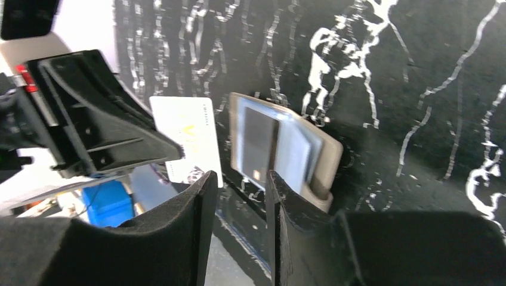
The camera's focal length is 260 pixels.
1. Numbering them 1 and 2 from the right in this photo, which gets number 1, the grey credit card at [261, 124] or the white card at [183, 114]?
The grey credit card
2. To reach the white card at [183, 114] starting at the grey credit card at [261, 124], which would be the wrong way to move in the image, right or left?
Right
